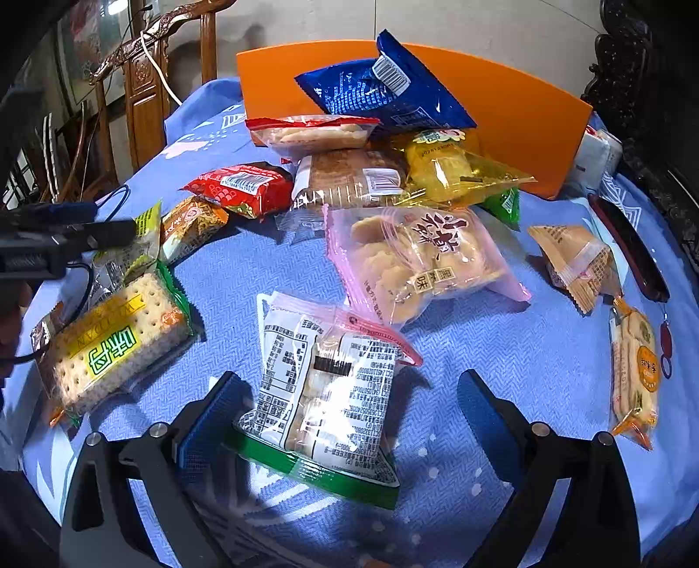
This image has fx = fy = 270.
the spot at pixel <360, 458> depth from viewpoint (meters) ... 0.08
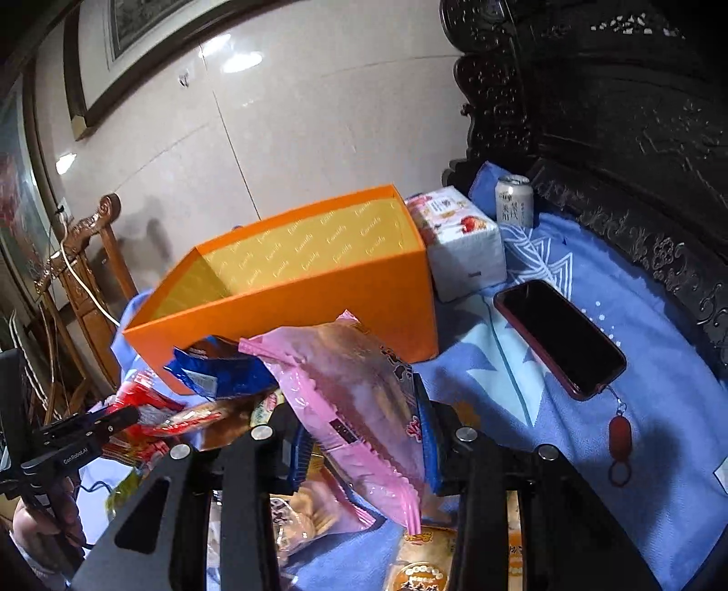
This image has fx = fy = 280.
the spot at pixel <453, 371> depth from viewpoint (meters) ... 0.24
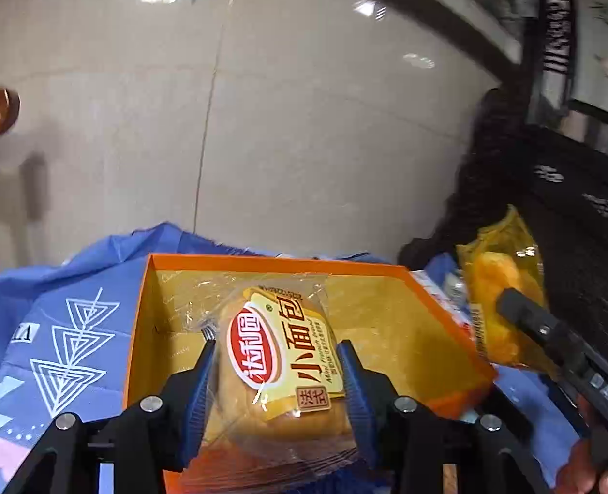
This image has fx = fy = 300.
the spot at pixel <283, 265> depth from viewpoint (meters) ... 0.35
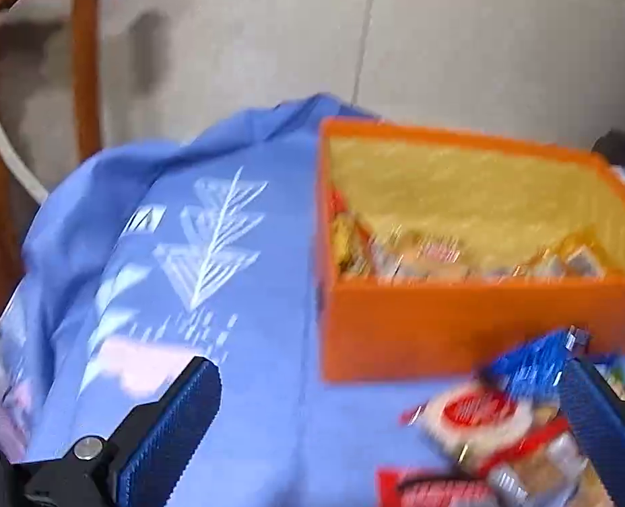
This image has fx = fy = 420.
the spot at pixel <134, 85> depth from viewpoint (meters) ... 0.53
